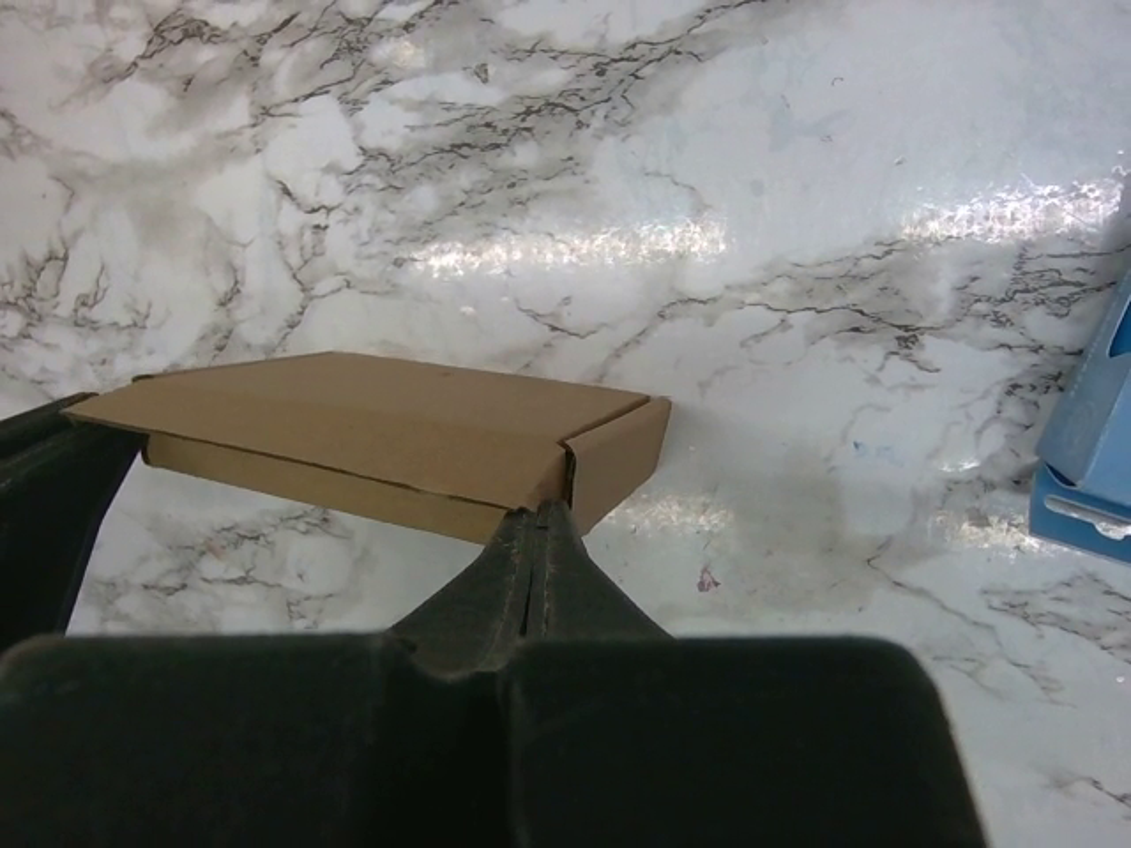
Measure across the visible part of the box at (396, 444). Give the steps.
Physical span ≈ 16.2 cm
Endpoints: (83, 402), (647, 478)
Span in the image = sqrt((647 - 83)^2 + (478 - 402)^2) = 569 px
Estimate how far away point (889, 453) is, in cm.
20.1
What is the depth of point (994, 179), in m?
0.181
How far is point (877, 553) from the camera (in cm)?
20.7
